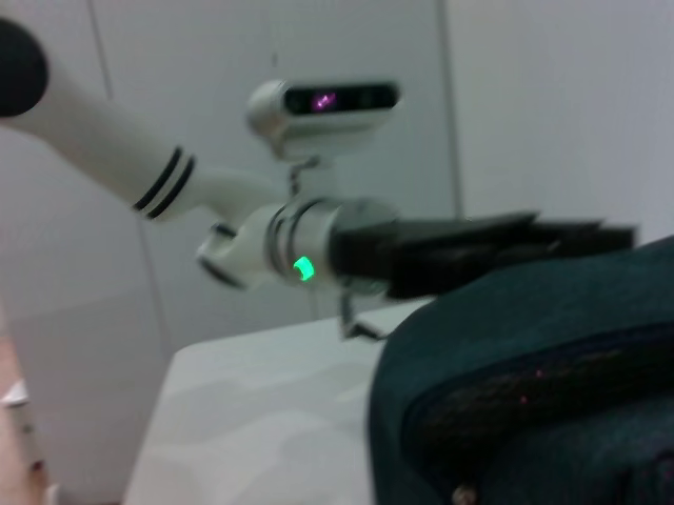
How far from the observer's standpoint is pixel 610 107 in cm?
80.6

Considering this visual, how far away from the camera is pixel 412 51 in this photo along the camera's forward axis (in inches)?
56.79

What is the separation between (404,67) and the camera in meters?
1.454

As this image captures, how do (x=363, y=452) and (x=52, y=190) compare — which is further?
(x=52, y=190)

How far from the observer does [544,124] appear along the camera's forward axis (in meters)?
0.978

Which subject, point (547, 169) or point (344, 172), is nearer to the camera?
point (547, 169)

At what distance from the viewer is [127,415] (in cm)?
173.5

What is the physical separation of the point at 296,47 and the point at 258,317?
2.234 feet

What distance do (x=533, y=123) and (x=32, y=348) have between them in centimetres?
136.6

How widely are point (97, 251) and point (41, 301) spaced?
200 mm

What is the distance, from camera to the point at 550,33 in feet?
2.974

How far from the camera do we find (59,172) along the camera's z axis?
1.540m

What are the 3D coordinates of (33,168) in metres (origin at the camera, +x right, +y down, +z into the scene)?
(-0.742, -0.207, 1.537)

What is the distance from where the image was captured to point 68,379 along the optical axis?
5.580ft

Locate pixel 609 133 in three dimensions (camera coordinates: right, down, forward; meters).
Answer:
(0.338, -0.156, 0.820)

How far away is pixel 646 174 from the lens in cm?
76.5

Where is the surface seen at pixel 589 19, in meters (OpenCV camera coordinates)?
(0.309, -0.298, 0.812)

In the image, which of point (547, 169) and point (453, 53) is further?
point (453, 53)

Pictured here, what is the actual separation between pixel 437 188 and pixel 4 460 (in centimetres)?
184.5

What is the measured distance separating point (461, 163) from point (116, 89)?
2.657ft

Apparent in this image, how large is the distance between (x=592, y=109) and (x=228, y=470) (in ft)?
2.131

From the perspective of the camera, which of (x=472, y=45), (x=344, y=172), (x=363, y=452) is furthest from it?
(x=344, y=172)

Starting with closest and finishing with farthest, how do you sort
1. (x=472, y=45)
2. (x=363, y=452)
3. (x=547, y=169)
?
(x=363, y=452)
(x=547, y=169)
(x=472, y=45)
